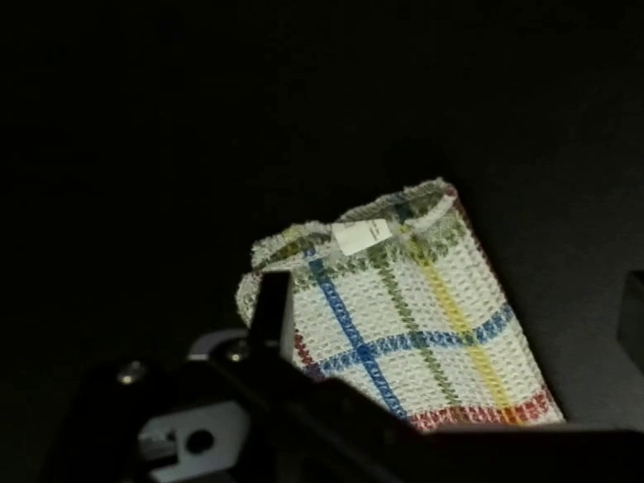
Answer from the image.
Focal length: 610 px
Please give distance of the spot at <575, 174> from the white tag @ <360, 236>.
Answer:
9.4 cm
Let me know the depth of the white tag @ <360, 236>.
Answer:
27.4 cm
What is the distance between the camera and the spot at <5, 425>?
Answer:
42.4 cm
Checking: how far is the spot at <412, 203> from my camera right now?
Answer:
26.1 cm
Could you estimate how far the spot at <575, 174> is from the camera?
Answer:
23.8 cm
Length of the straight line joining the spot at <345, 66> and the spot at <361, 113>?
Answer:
2.1 cm
